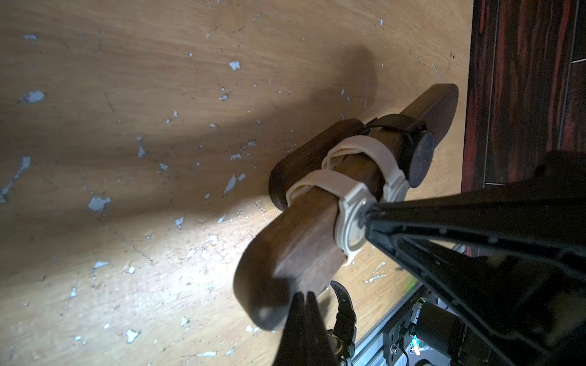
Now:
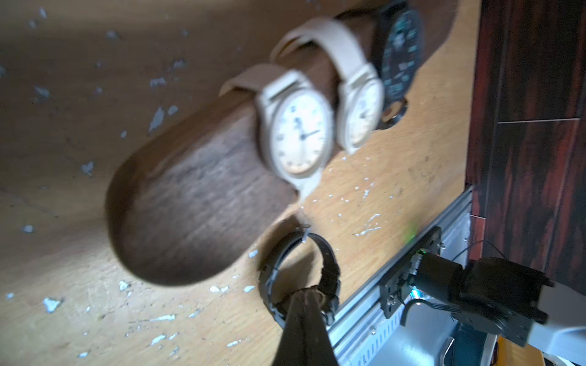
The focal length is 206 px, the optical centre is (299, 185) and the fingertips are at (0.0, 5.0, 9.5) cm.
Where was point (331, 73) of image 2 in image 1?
[376, 175]
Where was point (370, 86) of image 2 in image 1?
[401, 183]
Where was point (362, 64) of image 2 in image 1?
[398, 170]
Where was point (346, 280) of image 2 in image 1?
[355, 326]
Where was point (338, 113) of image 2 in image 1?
[379, 203]
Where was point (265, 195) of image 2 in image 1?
[330, 261]
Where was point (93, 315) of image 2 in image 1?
[157, 348]
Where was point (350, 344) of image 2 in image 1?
out of view
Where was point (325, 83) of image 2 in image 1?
[369, 178]
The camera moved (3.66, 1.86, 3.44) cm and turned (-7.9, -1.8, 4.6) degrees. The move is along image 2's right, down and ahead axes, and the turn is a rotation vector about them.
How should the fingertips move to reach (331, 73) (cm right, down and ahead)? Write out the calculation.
Same point in image 1: (376, 175)
Lens distortion: small, but non-square pixels can throw off triangulation
Depth by eye ≈ 8.4 cm
Right of the camera ≈ 1.3 cm
Down from the camera ≈ -4.3 cm
From the fingertips = (right, down, depth) - fingertips = (1.3, -4.3, 8.4) - (0.0, 5.0, 9.5) = (1.3, -9.3, -1.1) cm
Would closing now pinch that exact spot? no
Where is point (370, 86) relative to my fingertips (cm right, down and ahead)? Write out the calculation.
Same point in image 1: (401, 183)
Lens distortion: small
Without the rotation = (401, 183) rotated by (7.9, 1.8, -4.6) degrees = (409, 145)
Disparity in y = 145 - 86 = 59 px
Pixels from centre = 145 - 185 = -40 px
Depth = (focal length × move down - pixels from centre × move ahead) / disparity = (206 × 1.86 - (-40) × 3.44) / 59 = (383.16 - (-137.6)) / 59 = 520.76 / 59 = 8.8 cm
Right of the camera ≈ 3.0 cm
Down from the camera ≈ -4.0 cm
From the fingertips = (right, down, depth) - fingertips = (3.0, -4.0, 8.8) - (0.0, 5.0, 9.5) = (3.0, -9.0, -0.7) cm
Would closing now pinch that exact spot? no
